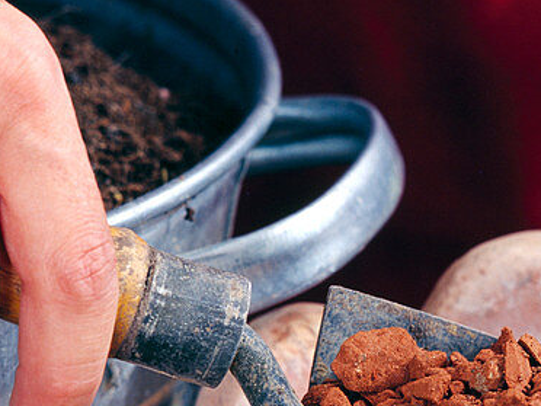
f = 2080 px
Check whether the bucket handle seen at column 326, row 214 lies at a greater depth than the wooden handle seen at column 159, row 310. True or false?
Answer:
true
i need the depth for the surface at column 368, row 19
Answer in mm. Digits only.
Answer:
742
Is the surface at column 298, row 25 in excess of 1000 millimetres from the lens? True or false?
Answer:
false
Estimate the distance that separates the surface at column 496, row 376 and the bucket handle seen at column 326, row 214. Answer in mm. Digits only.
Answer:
71
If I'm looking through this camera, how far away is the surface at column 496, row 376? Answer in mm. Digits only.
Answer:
494
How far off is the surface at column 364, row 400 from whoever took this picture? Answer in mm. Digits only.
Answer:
497
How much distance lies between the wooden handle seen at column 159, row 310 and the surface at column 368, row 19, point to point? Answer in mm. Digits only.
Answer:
318
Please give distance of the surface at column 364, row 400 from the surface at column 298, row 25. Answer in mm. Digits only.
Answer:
295
